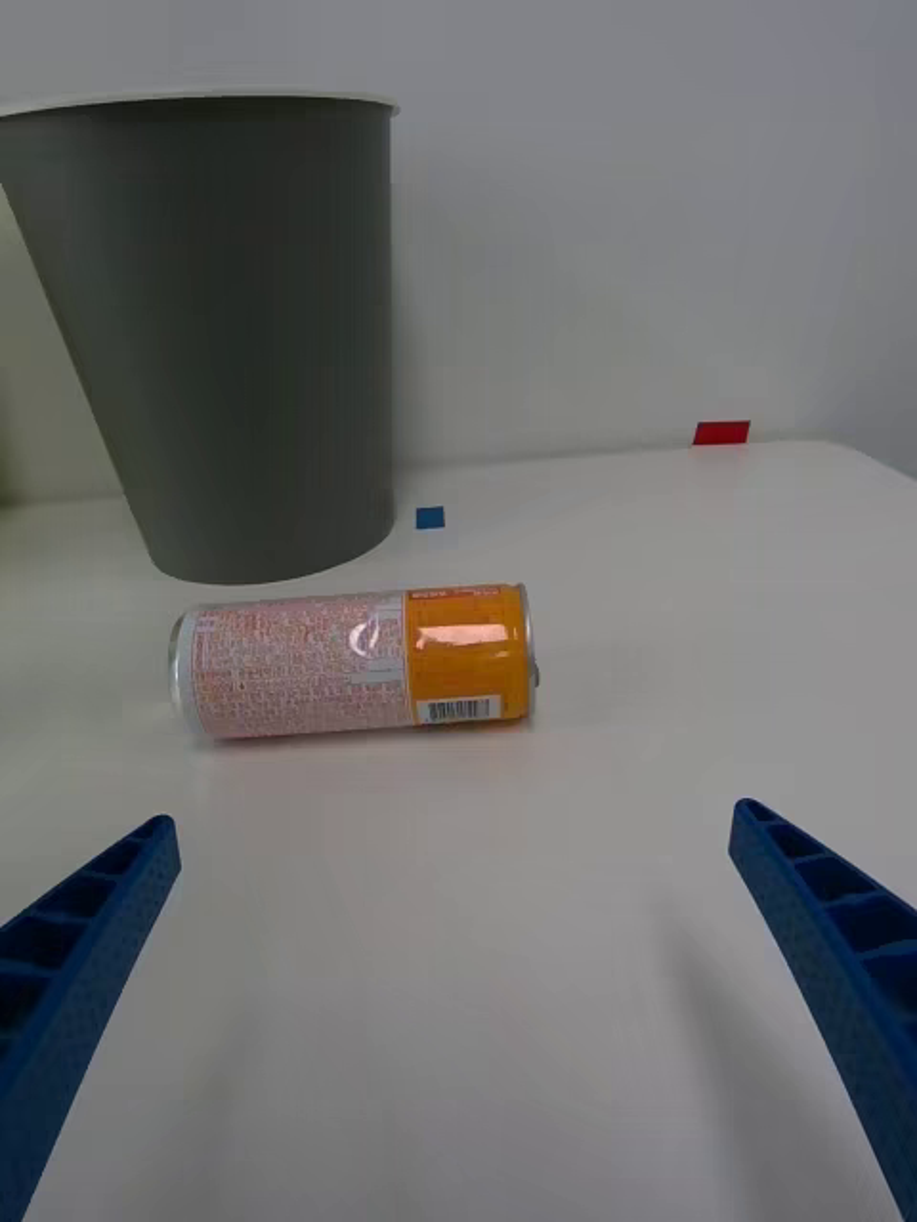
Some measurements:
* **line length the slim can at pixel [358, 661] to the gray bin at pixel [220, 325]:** 18.5 centimeters.
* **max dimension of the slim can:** 13.1 centimeters.
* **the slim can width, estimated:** 5.2 centimeters.
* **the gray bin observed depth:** 34.7 centimeters.
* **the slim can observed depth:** 27.1 centimeters.
